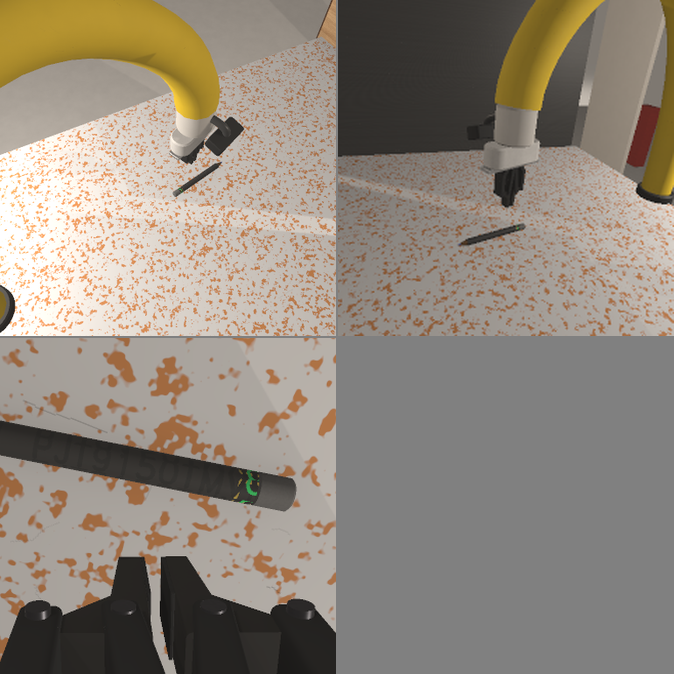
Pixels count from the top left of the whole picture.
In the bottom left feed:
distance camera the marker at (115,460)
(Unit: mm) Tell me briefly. The marker at (115,460) appears at a camera distance of 171 millimetres.
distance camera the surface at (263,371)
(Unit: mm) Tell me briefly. The surface at (263,371) appears at a camera distance of 178 millimetres.
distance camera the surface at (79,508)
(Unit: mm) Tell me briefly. The surface at (79,508) appears at a camera distance of 188 millimetres.
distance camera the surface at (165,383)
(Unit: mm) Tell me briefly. The surface at (165,383) appears at a camera distance of 176 millimetres.
